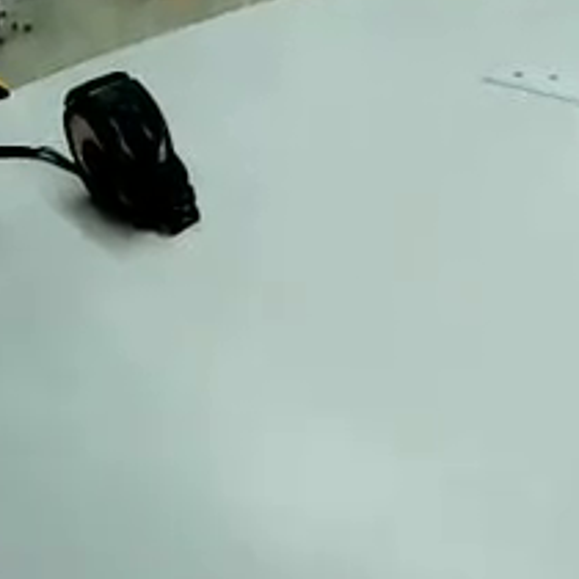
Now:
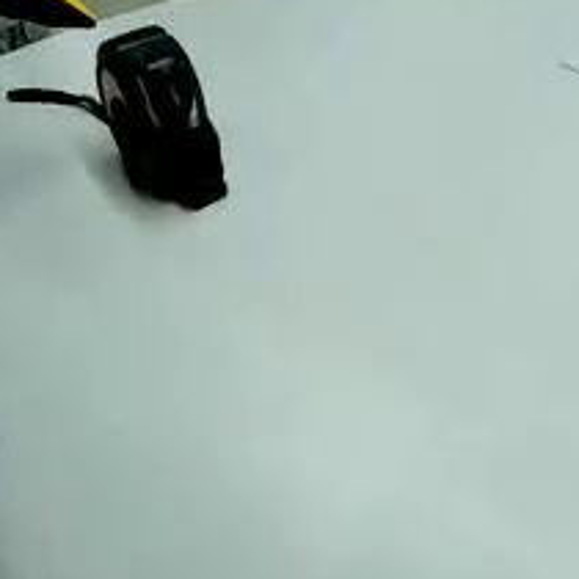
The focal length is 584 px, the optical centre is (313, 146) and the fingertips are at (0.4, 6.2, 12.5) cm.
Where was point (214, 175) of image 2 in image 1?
[188, 202]
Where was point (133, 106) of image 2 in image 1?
[107, 144]
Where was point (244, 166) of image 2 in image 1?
[210, 199]
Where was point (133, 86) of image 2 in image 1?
[106, 126]
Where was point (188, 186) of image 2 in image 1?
[166, 212]
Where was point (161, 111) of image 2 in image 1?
[135, 146]
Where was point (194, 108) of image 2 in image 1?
[162, 144]
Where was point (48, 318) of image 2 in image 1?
[30, 358]
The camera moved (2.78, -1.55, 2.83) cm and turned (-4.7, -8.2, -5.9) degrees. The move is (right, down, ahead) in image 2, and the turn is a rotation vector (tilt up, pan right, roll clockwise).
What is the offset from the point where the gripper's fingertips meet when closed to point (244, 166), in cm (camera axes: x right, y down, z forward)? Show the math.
Match in image 1: (210, 199)
Lens distortion: small
Corrected for the turn = (210, 199) rotated by (4.7, 8.2, 5.9) degrees = (292, 144)
Parallax in x = 292 - 244 = 48 px
Pixels from centre = 292 - 313 = -21 px
Depth = (focal length · move right - pixels from centre · move ahead) / parallax = (584 · 2.78 - (-21) · 2.83) / 48 = (1623.52 - (-59.43)) / 48 = 1682.95 / 48 = 35.1 cm
Right of the camera = (x - centre x) · depth / focal length = (244 - 313) · 35.1 / 584 = -4.1 cm
Down from the camera = (y - centre y) · depth / focal length = (166 - 146) · 35.1 / 584 = 1.2 cm
Offset = (right, down, depth) - fingertips = (-4.1, 1.2, 35.1) - (0.4, 6.2, 12.5) = (-4.5, -5.0, 22.6) cm
Would closing now pinch that exact spot? no
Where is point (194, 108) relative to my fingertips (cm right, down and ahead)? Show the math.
Match in image 1: (162, 144)
Lens distortion: small
Corrected for the turn = (162, 144) rotated by (4.7, 8.2, 5.9) degrees = (251, 86)
Parallax in x = 251 - 194 = 57 px
Pixels from centre = 251 - 313 = -62 px
Depth = (focal length · move right - pixels from centre · move ahead) / parallax = (584 · 2.78 - (-62) · 2.83) / 57 = (1623.52 - (-175.46)) / 57 = 1798.98 / 57 = 31.6 cm
Right of the camera = (x - centre x) · depth / focal length = (194 - 313) · 31.6 / 584 = -6.4 cm
Down from the camera = (y - centre y) · depth / focal length = (108 - 146) · 31.6 / 584 = -2.1 cm
Offset = (right, down, depth) - fingertips = (-6.4, -2.1, 31.6) - (0.4, 6.2, 12.5) = (-6.8, -8.3, 19.1) cm
Would closing now pinch that exact spot? no
